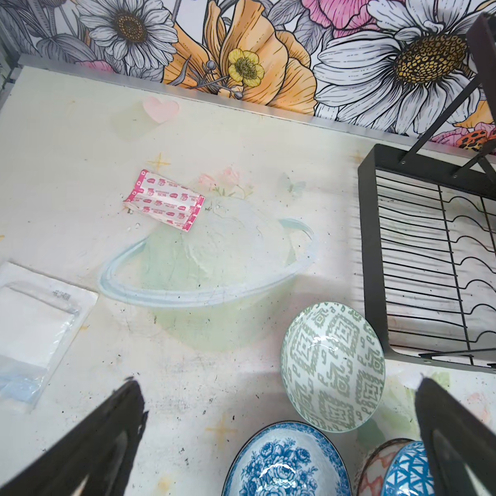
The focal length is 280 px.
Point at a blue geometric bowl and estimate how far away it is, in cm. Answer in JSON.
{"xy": [408, 479], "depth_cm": 23.8}
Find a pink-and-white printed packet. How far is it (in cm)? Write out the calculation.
Pixel: (160, 197)
Edge pixels: (134, 187), (197, 215)
Size in pixels = sqrt((197 - 134)**2 + (215 - 187)**2) = 69 px
Real size ~ 8.9 cm
Distance = focal length * real size / size in pixels = 280 * 8.9 / 69 = 36.1 cm
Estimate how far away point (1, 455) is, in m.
0.25
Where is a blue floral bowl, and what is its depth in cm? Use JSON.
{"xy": [289, 462], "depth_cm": 28.9}
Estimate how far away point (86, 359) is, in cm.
28.7
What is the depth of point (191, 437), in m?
0.28
